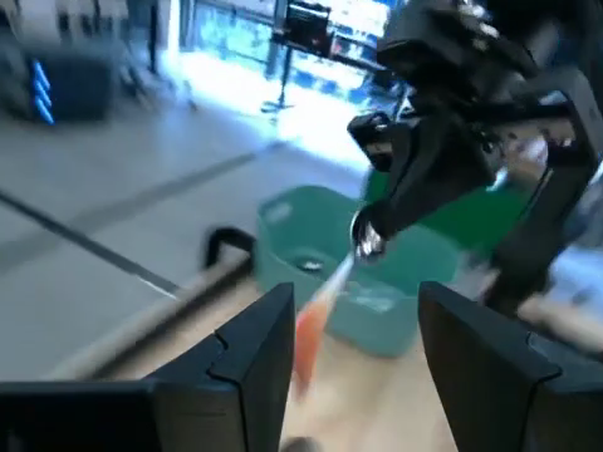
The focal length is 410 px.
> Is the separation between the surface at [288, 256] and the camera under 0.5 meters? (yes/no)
no
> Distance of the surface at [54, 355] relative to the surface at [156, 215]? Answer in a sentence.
My estimate is 1.04 meters.
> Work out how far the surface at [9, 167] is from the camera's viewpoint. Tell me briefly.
Approximately 2.44 meters.
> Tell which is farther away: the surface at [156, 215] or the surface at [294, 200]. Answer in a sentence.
I think the surface at [156, 215].
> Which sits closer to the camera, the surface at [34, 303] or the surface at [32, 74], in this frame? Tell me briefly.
Looks like the surface at [34, 303].
